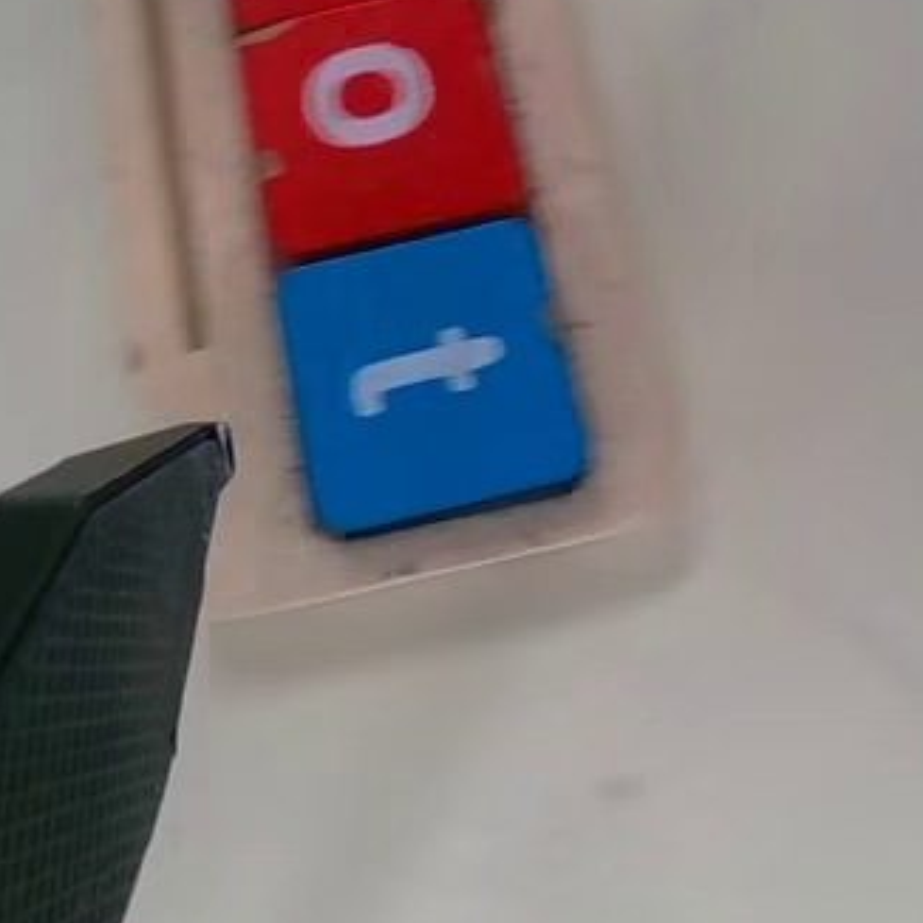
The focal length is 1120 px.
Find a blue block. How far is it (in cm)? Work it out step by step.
Pixel: (437, 406)
Edge pixels: (401, 245), (458, 511)
Size in pixels = sqrt((458 - 401)^2 + (511 - 245)^2) = 272 px
True size ≈ 3.1 cm
Distance = focal length * true size / size in pixels = 1120 * 3.1 / 272 = 12.8 cm
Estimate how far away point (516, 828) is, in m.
0.130
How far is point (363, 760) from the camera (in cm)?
13.1
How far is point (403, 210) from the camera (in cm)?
13.1
